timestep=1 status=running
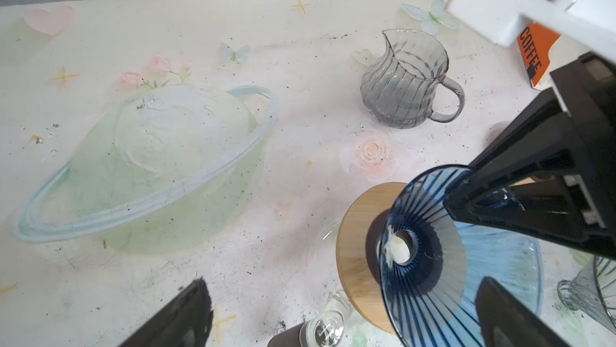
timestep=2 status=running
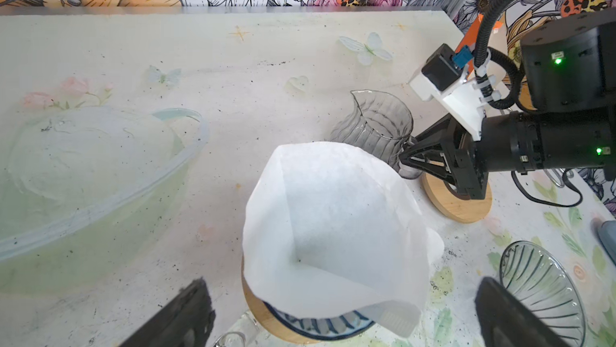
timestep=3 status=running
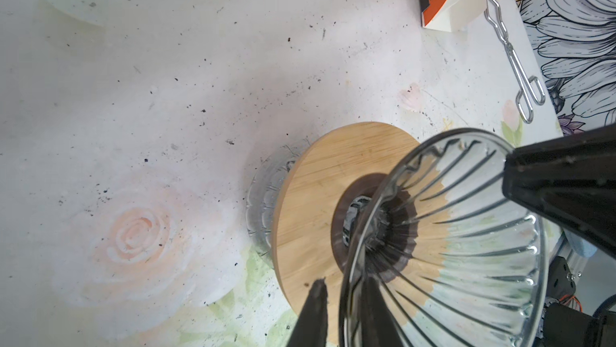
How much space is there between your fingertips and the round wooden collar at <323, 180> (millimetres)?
63

